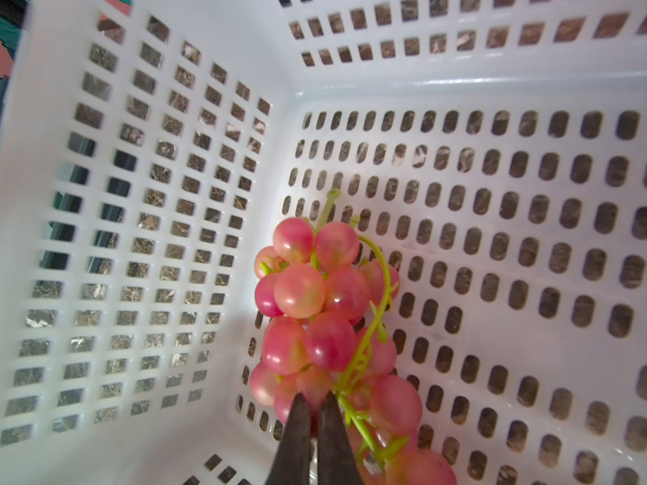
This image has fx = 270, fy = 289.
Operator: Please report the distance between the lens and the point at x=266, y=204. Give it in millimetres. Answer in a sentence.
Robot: The estimated depth of the point at x=266, y=204 from the camera is 156 mm.
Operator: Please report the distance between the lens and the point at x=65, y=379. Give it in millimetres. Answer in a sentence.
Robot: The estimated depth of the point at x=65, y=379 from the camera is 99 mm.
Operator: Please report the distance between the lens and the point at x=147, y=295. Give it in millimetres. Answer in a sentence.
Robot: The estimated depth of the point at x=147, y=295 from the camera is 117 mm.
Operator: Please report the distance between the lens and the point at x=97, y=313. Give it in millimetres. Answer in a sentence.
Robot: The estimated depth of the point at x=97, y=313 from the camera is 106 mm.
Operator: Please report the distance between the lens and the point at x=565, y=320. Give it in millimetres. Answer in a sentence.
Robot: The estimated depth of the point at x=565, y=320 from the camera is 99 mm.
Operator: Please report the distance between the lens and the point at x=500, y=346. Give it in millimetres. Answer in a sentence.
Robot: The estimated depth of the point at x=500, y=346 from the camera is 106 mm.
